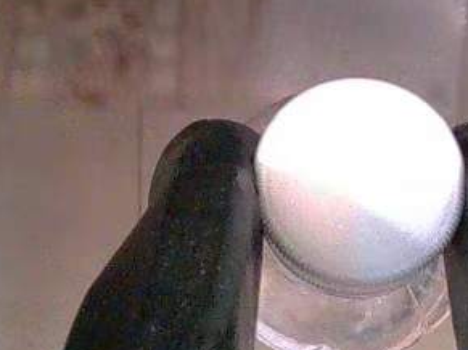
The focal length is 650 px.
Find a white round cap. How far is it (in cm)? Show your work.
Location: (359, 198)
Edges: (359, 79), (359, 286)
Size in pixels = 286 - 79 = 207 px
Real size ≈ 2.7 cm
Distance = focal length * real size / size in pixels = 650 * 2.7 / 207 = 8.5 cm
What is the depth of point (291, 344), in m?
0.112
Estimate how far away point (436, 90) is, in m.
0.865
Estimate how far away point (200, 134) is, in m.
0.090
